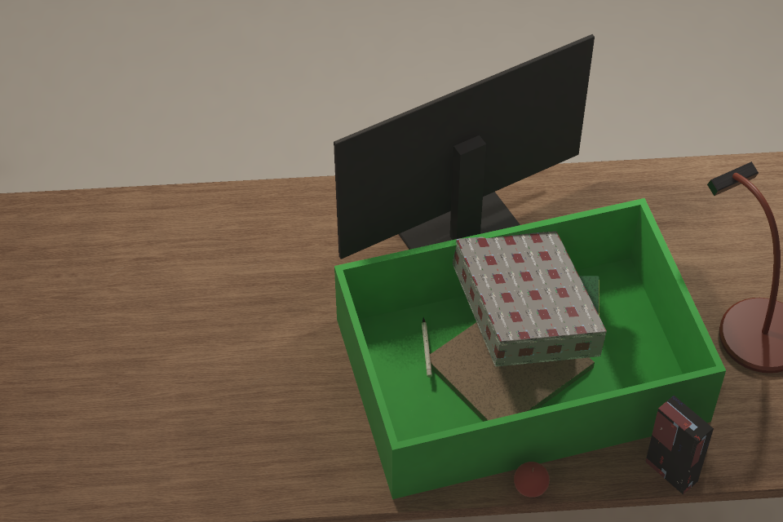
**Question:** Along the viewing direction, how far away is the monitor at (x=460, y=154)?
**Answer:** 3.0 m

**Question:** I'd like the distance from the camera to the pen at (x=426, y=348).
**Answer:** 3.1 m

**Question:** Who's farther from the camera here, point (x=373, y=401) or point (x=217, y=159)?
**Answer:** Point (x=217, y=159)

**Question:** Work out whether point (x=635, y=391) or point (x=279, y=118) is the more distant one.
**Answer:** Point (x=279, y=118)

**Question:** From the camera's point of view, which is nearer: point (x=218, y=47) or the box at (x=528, y=298)?
**Answer:** The box at (x=528, y=298)

**Question:** Compute the depth of point (x=436, y=364) in camera coordinates.
**Answer:** 3.0 m

